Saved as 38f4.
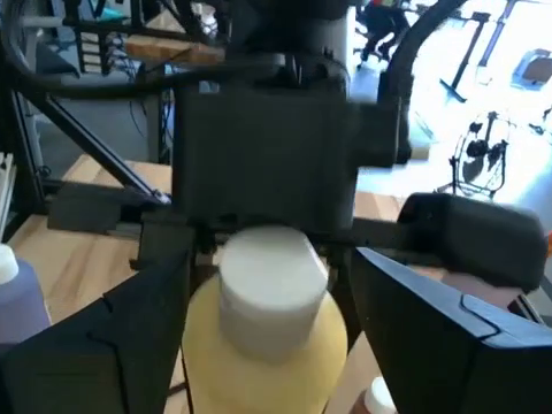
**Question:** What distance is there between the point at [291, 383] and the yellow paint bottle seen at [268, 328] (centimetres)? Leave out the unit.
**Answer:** 2

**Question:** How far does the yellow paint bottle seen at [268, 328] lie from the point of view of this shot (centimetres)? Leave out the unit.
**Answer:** 9

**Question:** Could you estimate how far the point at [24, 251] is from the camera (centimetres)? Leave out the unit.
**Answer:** 49

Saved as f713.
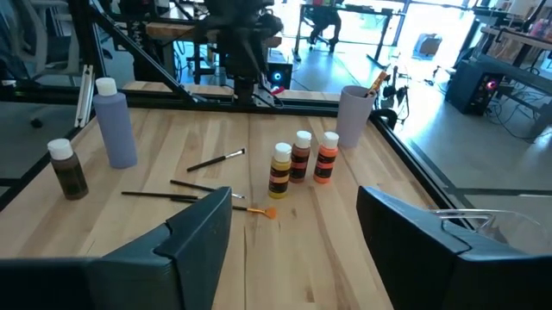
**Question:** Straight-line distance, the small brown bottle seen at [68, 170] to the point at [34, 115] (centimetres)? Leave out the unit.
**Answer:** 252

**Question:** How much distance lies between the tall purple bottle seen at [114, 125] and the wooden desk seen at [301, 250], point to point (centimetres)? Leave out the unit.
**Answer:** 37

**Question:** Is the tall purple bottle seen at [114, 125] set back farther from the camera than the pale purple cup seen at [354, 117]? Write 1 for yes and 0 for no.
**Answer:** 0

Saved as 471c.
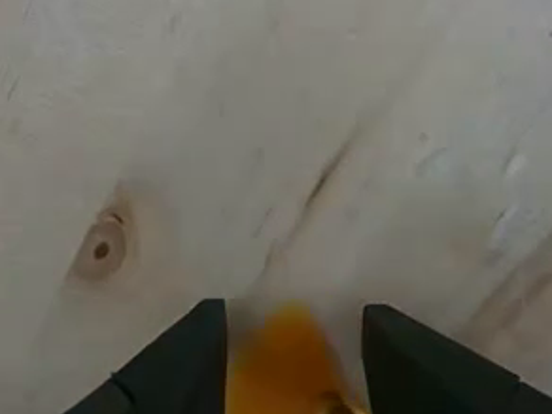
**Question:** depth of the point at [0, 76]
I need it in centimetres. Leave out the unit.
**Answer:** 10

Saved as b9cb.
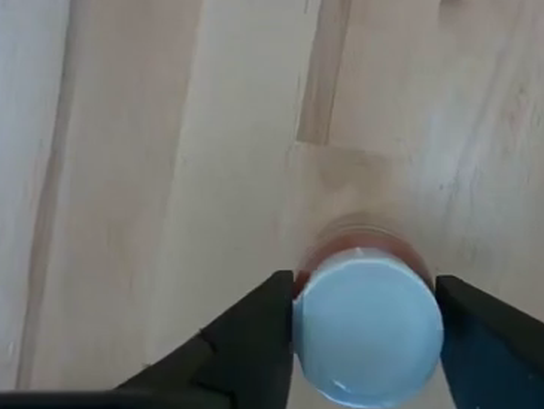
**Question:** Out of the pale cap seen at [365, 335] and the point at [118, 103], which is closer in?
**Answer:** pale cap seen at [365, 335]

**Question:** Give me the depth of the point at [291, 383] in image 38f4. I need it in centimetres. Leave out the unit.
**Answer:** 10

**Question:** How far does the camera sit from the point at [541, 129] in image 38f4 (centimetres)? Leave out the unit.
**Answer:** 350

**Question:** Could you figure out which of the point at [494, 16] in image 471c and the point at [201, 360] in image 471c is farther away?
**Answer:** point at [494, 16] in image 471c

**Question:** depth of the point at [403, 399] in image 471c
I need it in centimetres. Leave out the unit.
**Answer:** 9

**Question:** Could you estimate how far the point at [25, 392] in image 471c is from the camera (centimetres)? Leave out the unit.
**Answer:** 11

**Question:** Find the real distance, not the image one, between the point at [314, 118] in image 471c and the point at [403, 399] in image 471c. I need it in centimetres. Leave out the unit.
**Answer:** 5

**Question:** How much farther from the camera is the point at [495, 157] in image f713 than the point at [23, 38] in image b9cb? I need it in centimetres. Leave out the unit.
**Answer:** 217

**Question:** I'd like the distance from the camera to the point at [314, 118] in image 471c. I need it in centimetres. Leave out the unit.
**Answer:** 10

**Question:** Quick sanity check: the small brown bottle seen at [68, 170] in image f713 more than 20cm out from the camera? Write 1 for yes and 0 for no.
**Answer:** 1

